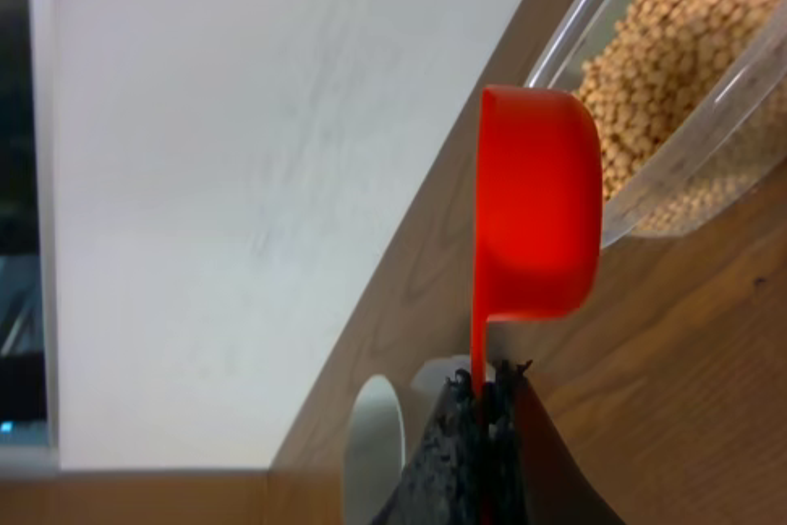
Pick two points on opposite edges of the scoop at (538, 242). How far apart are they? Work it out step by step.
Real size ~ 2.4 cm
Edges: (475, 240), (598, 245)
Size in the image = sqrt((598 - 475)**2 + (245 - 240)**2) = 123 px
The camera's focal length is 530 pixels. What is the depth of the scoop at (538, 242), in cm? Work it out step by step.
Depth = focal length * real size / size in the image = 530 * 2.4 / 123 = 10.3 cm
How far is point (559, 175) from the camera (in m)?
0.100
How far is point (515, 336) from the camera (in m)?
0.379
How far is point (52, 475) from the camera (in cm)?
90.7
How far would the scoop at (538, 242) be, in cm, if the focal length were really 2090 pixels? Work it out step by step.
Depth = focal length * real size / size in the image = 2090 * 2.4 / 123 = 40.8 cm
